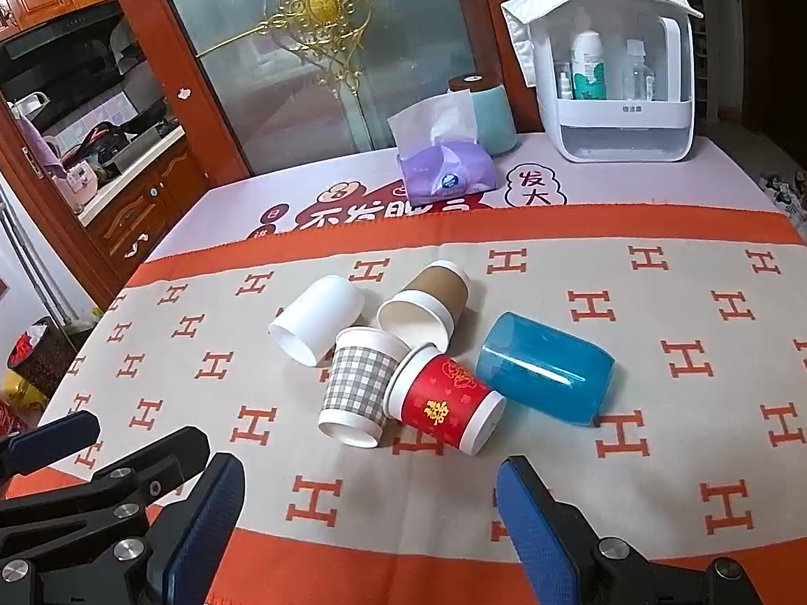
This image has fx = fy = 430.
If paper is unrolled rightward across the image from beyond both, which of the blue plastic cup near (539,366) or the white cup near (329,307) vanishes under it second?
the blue plastic cup
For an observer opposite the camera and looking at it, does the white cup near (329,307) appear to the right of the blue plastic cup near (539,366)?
yes
